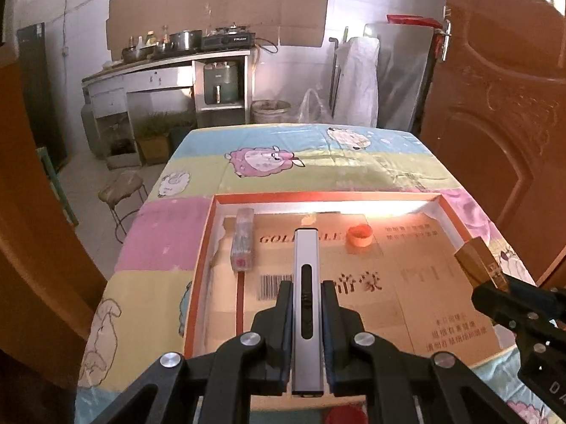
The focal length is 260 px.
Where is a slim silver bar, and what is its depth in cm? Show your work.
Pixel: (307, 333)
Edge pixels: (293, 312), (320, 312)
Apparent span = 320 - 293 = 27 px
True span ≈ 1.0 cm
Depth = focal length · true span / apparent span = 260 · 1.0 / 27 = 9.6 cm
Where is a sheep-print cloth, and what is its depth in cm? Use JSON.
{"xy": [140, 318], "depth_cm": 19.5}
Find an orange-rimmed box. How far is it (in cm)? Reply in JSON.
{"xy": [406, 285], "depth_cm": 24.6}
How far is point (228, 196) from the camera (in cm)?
29.4
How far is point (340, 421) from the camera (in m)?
0.146
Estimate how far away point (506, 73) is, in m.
0.487
